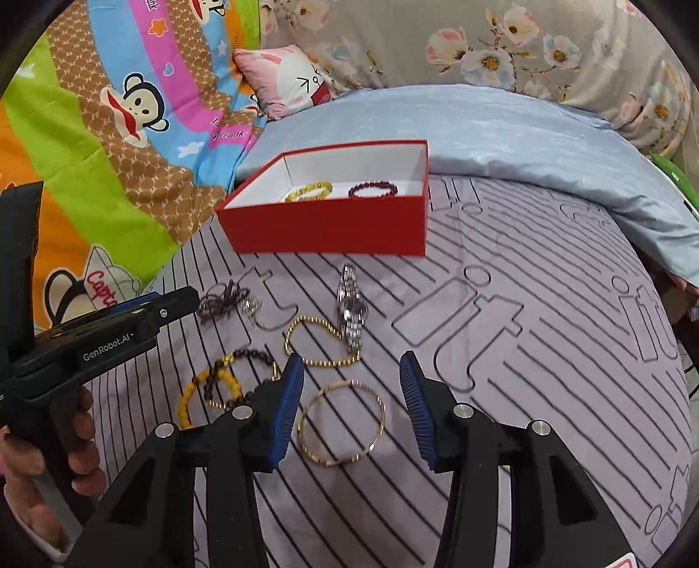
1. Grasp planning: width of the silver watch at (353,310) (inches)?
About 1.0 inches, judging by the image.
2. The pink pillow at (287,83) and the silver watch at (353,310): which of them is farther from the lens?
The more distant is the pink pillow.
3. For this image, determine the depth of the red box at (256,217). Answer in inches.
Roughly 10.5 inches from the viewpoint.
